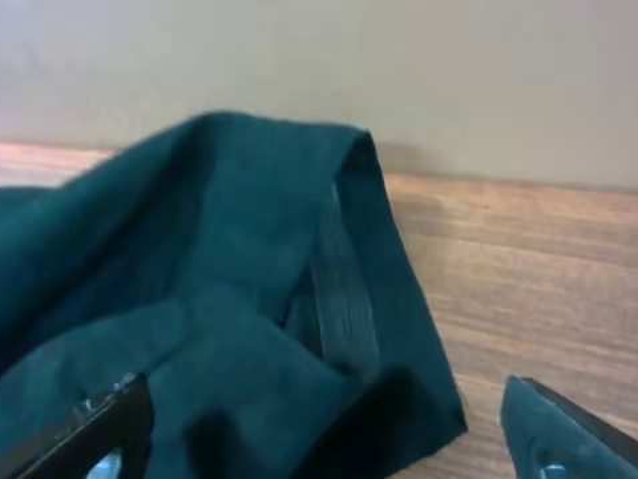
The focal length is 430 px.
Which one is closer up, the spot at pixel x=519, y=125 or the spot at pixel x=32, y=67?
spot at pixel x=519, y=125
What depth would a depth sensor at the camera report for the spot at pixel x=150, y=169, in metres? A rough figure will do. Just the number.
0.18
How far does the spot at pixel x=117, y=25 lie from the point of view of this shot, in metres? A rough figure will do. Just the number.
0.21
